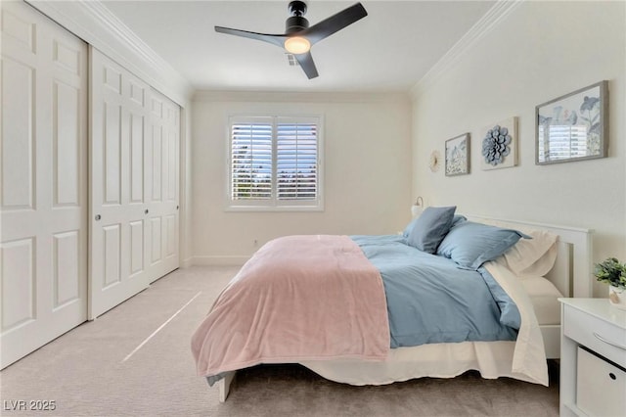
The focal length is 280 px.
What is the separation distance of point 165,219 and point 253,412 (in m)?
3.11

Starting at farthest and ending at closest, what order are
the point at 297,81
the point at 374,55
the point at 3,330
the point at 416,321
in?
1. the point at 297,81
2. the point at 374,55
3. the point at 3,330
4. the point at 416,321

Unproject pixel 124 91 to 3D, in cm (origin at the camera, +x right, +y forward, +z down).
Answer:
(-200, 299, -124)

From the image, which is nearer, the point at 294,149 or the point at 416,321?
the point at 416,321

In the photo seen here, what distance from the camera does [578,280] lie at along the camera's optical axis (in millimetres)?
1665

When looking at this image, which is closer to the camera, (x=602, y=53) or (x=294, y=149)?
(x=602, y=53)

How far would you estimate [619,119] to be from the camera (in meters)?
1.51

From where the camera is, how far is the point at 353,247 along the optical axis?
2359mm

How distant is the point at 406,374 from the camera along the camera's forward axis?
1.61 metres

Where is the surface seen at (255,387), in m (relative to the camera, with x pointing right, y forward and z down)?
(-0.34, 1.66, 1.06)

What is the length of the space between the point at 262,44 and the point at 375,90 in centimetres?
203

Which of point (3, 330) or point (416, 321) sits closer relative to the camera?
point (416, 321)

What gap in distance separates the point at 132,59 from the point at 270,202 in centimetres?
249

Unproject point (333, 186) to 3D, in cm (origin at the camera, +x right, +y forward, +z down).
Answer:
(33, 459, -36)

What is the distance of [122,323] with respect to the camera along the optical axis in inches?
97.7

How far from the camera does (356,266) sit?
1726 millimetres

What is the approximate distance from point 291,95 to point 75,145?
9.65 feet

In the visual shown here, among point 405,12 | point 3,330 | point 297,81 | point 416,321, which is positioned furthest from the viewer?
point 297,81

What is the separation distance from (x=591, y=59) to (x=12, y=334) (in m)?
4.03

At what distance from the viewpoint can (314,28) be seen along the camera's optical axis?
2080 millimetres

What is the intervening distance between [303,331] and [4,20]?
8.93ft

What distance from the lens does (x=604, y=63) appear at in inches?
62.4

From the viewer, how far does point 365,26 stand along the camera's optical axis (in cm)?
269
